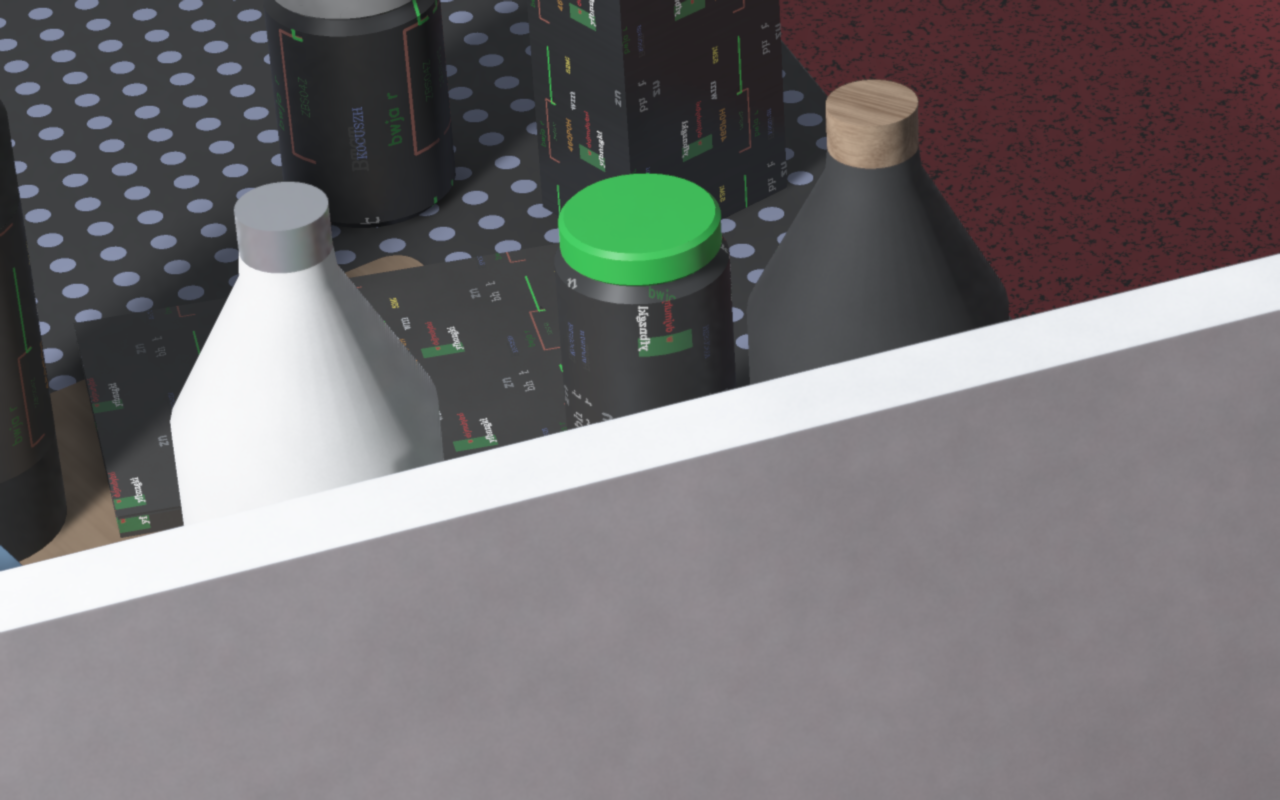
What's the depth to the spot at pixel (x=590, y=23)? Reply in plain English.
1.94 metres.
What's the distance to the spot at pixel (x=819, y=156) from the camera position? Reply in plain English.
Looks like 2.05 metres.
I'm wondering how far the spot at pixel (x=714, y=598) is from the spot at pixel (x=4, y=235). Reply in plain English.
0.84 metres or so.
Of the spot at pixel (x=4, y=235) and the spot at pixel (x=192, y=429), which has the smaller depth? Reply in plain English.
The nearer one is the spot at pixel (x=192, y=429).
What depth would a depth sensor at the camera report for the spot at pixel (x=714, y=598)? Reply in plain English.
Close to 0.96 metres.
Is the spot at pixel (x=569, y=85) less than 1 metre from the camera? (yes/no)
No
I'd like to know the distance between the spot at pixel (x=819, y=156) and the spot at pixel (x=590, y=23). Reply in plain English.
~0.16 metres
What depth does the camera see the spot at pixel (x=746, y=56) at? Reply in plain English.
The depth is 1.98 metres.
